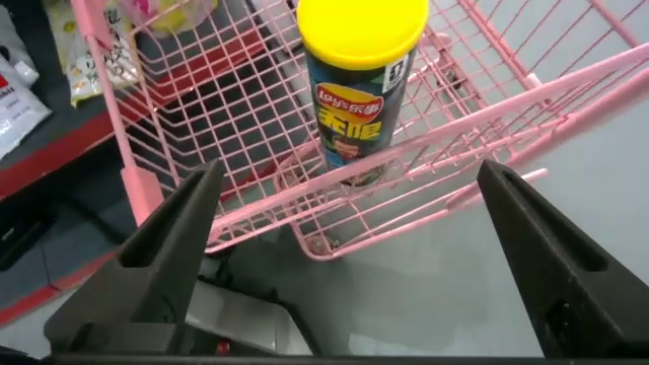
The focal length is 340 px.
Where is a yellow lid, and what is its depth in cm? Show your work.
Location: (361, 33)
Endpoints: (302, 34), (421, 34)
Apparent span = 421 - 302 = 119 px
Real span: about 6.1 cm
Depth = focal length * real span / apparent span = 340 * 6.1 / 119 = 17.4 cm
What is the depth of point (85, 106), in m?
0.565
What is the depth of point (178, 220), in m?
0.091
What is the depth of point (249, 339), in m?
0.713
